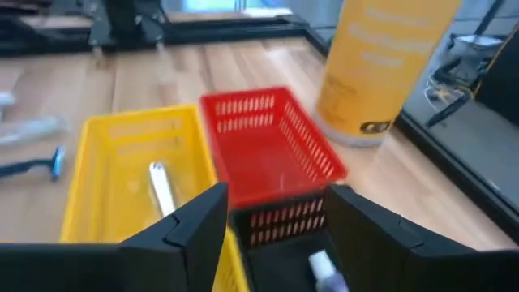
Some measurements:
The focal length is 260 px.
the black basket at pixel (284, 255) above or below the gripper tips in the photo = below
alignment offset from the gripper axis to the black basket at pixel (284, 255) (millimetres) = right by 13 / down by 119
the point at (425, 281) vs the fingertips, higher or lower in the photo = lower
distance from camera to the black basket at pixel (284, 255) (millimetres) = 237
